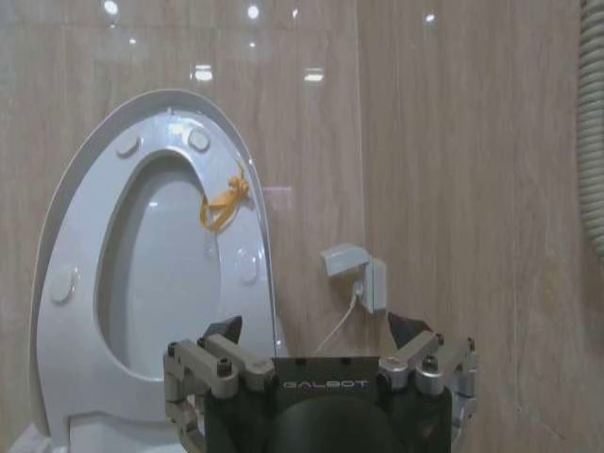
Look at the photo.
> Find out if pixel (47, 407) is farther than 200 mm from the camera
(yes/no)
yes
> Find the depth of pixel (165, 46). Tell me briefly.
That's 808 mm.
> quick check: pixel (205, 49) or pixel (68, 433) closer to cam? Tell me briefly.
Closer: pixel (68, 433)
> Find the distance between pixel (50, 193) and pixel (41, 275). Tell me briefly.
About 336 mm apart.
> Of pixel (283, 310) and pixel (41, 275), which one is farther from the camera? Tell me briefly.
Pixel (283, 310) is deeper.
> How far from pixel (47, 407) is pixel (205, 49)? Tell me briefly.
Somewhere around 693 mm.
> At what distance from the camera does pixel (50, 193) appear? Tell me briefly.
Looks like 740 mm.
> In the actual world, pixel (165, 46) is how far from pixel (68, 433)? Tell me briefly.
About 700 mm apart.
